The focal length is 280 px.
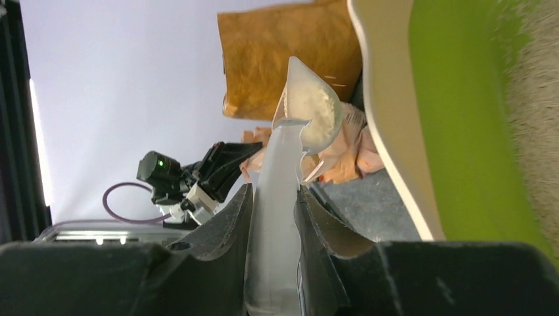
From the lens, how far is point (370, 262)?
0.132 feet

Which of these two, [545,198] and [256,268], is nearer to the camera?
[256,268]

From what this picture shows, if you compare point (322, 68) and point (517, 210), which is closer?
point (517, 210)

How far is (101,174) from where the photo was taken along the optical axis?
40.39 inches

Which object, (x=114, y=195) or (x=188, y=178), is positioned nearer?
(x=188, y=178)

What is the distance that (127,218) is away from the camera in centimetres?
107.4

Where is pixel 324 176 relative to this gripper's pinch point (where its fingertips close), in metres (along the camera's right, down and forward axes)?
(0.085, 0.014, 0.365)

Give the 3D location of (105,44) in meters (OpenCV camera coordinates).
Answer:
(-0.564, -0.374, 0.919)

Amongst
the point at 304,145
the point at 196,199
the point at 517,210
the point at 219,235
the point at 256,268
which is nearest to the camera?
the point at 219,235

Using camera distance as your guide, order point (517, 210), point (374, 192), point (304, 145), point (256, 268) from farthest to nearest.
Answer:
point (374, 192), point (517, 210), point (304, 145), point (256, 268)

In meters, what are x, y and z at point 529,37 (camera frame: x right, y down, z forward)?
(0.217, -0.105, 0.244)

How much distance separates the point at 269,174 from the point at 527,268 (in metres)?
0.122

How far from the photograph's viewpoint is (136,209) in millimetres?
1072

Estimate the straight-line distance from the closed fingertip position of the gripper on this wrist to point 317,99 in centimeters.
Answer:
7.2

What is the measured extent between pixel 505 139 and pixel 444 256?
0.961 ft

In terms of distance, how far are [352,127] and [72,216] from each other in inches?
43.09

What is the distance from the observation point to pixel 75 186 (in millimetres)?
1024

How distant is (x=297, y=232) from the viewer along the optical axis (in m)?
0.131

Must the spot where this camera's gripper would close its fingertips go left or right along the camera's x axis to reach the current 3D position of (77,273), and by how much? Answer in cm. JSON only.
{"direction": "left", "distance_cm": 2.1}

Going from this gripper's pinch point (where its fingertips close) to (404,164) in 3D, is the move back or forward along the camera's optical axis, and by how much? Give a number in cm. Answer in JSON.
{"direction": "forward", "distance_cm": 7.5}

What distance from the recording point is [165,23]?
3.049 ft

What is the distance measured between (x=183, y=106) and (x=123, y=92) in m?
0.202

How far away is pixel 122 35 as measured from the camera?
3.017 feet

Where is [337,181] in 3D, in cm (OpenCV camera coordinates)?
(11.0, 4.3, 52.8)

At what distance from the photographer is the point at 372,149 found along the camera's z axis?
1.542 feet

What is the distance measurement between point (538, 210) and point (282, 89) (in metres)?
0.377

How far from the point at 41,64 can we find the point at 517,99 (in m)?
1.206
